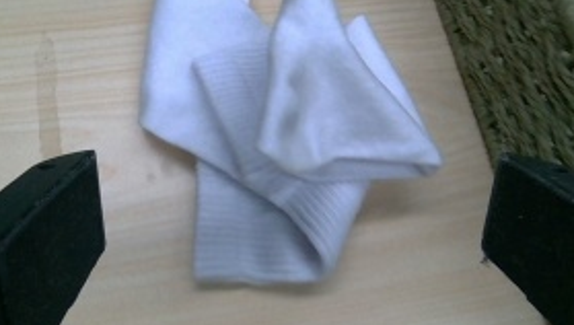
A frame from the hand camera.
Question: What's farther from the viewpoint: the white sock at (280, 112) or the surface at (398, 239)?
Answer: the surface at (398, 239)

